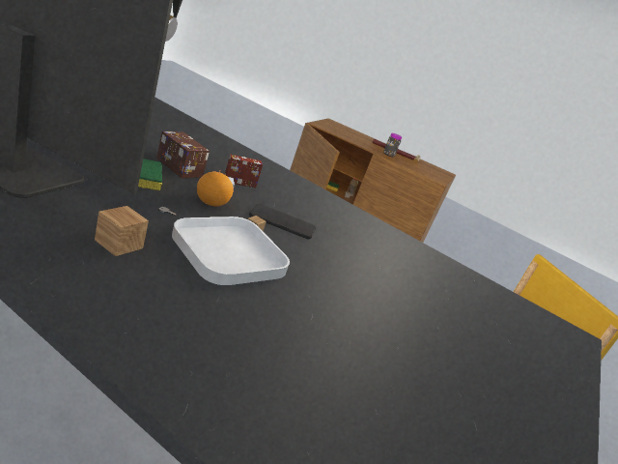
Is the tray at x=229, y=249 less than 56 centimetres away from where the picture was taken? no
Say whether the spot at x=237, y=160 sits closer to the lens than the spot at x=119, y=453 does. yes
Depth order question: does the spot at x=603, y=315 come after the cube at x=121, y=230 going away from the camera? yes
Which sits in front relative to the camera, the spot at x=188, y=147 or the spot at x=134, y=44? spot at x=134, y=44
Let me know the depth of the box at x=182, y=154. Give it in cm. 122.5
